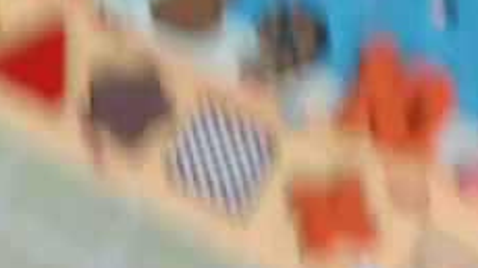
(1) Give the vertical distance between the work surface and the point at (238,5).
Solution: around 0.000 meters
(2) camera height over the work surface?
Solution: around 0.441 meters
